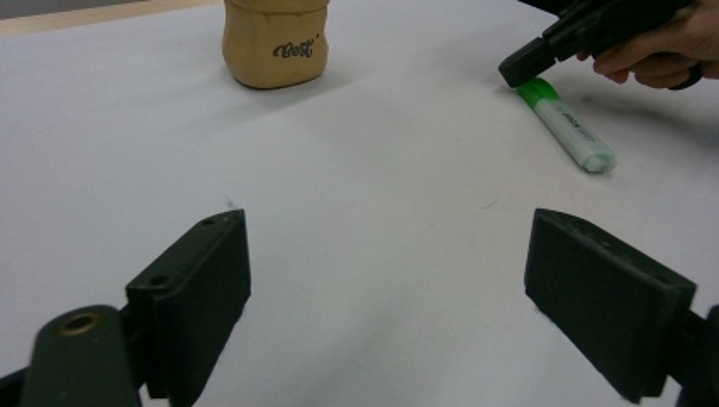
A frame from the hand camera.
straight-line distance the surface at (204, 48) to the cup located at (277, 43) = 0.107 m
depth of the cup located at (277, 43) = 0.266 m
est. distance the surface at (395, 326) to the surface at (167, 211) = 0.135 m
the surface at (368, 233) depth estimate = 0.205 m
